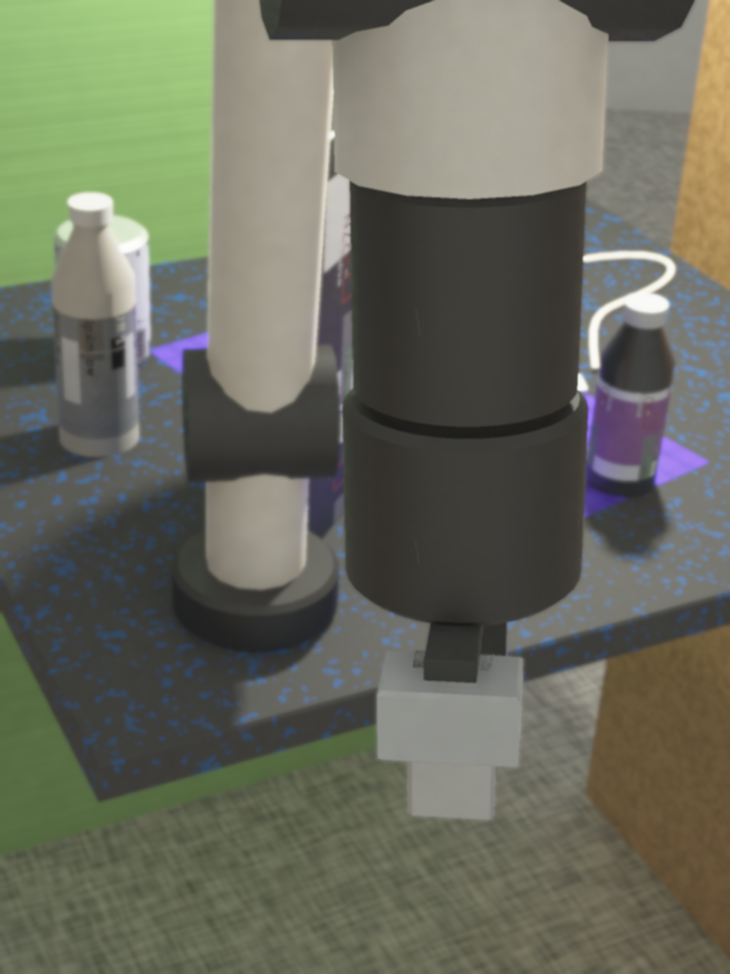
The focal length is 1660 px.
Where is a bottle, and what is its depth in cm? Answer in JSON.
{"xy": [631, 401], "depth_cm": 117.8}
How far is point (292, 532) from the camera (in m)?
1.028
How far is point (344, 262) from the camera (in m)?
1.060
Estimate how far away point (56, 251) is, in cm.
130.5
